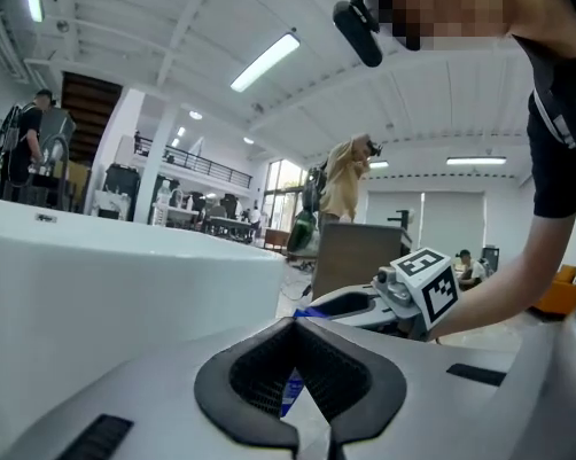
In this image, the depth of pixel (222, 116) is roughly 287.5 cm.
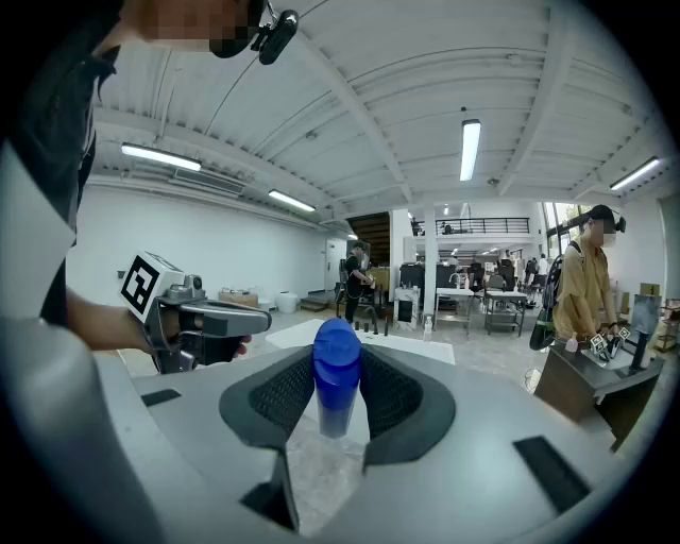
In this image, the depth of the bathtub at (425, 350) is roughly 111.4 cm.
